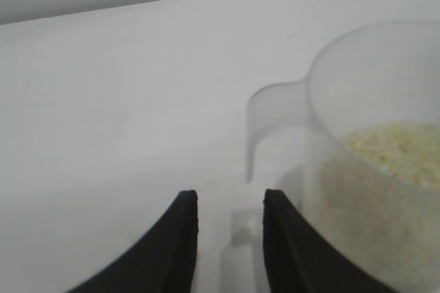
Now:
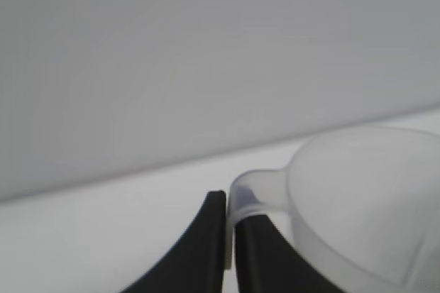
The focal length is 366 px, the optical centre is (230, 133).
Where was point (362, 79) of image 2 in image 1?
out of view
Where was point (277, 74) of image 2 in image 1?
out of view
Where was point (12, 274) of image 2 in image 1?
[46, 66]
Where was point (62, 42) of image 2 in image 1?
out of view
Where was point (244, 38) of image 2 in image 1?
out of view
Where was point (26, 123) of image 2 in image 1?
out of view
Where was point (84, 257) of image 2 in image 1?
[119, 57]
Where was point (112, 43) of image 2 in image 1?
out of view
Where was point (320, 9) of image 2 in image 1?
out of view
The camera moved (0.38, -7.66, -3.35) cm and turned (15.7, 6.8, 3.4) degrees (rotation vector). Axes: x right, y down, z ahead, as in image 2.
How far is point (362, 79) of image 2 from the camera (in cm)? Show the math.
In image 1: out of view, so can't triangulate
Depth ≈ 41.1 cm
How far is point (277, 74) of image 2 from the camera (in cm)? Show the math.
In image 1: out of view, so can't triangulate
Depth ≈ 37.7 cm
